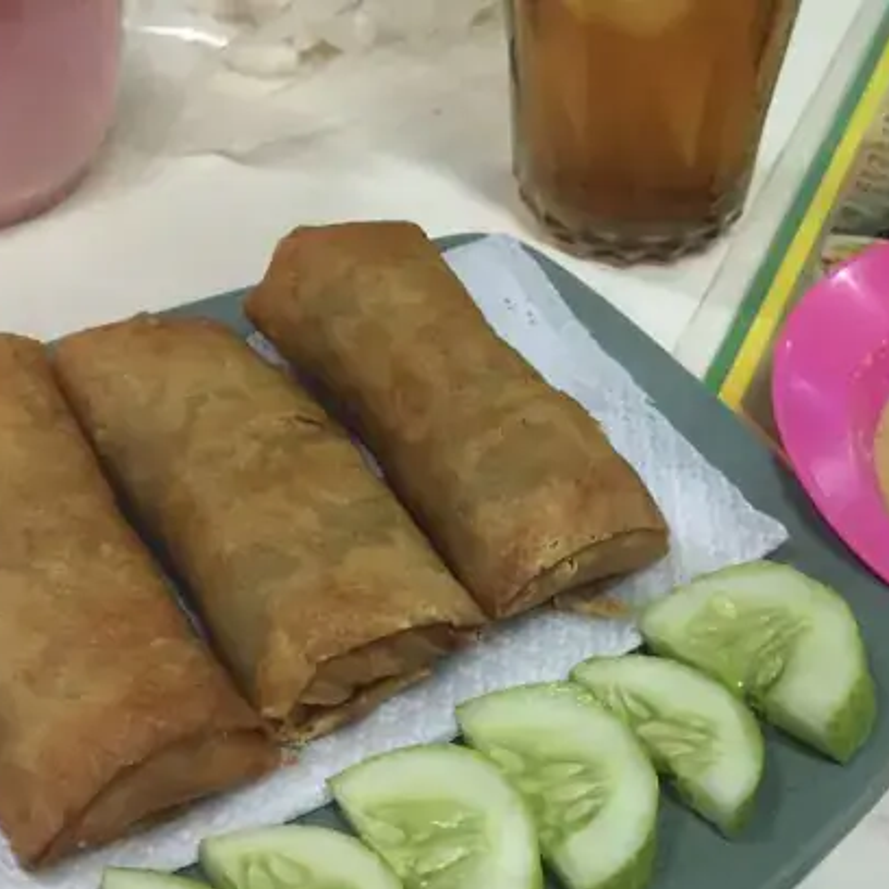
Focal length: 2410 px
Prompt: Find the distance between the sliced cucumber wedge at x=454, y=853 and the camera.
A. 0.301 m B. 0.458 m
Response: B

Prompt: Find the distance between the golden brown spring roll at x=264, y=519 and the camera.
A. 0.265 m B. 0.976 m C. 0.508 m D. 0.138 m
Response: C

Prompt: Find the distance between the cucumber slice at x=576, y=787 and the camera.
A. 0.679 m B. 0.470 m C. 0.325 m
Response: B

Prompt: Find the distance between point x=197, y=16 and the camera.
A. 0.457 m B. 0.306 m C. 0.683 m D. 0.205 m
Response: C

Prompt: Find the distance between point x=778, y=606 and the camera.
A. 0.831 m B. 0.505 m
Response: B

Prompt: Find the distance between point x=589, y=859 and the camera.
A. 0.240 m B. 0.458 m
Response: B

